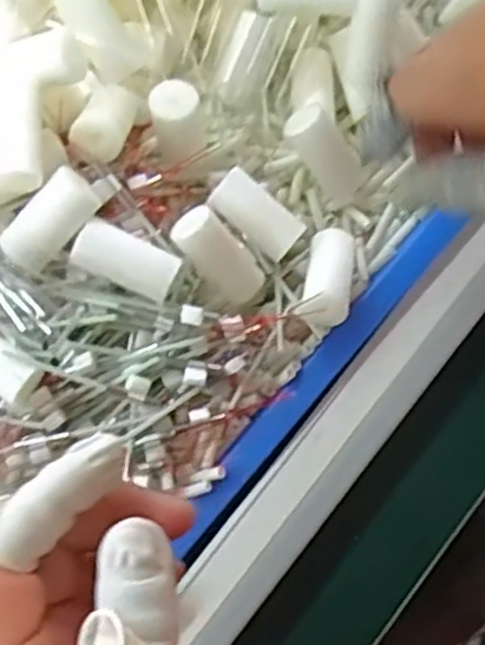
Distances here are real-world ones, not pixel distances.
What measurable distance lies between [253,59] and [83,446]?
20.6cm

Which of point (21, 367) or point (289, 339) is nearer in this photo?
point (21, 367)

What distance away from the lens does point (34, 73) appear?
11.71 inches

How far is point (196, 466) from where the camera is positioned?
33.2 centimetres

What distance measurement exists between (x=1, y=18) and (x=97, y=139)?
0.060 meters

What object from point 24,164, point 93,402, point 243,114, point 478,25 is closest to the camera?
point 478,25

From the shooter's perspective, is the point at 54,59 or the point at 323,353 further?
the point at 323,353

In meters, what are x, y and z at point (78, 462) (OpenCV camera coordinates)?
(-0.047, 0.040, 0.220)

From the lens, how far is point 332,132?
0.348 m

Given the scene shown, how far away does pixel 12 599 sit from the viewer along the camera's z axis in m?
0.209

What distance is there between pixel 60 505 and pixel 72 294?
12.1 cm

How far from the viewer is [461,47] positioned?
248 mm

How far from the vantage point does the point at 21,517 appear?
0.212m

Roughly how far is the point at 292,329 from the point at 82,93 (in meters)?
0.133

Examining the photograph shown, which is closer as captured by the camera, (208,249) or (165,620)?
(165,620)

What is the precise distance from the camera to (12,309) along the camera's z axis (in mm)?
306

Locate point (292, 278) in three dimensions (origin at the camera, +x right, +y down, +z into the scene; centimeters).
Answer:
(2.2, -2.0, 35.3)

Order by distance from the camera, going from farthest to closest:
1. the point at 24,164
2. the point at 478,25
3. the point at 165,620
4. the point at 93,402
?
the point at 93,402 > the point at 24,164 > the point at 478,25 > the point at 165,620

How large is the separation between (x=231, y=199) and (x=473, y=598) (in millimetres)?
249

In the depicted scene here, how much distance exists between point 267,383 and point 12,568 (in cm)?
15.4

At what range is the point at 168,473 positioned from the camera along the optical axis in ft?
1.069

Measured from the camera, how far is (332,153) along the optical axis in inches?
13.91

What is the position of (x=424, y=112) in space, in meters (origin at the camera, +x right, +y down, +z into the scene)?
(0.060, -0.070, 0.262)
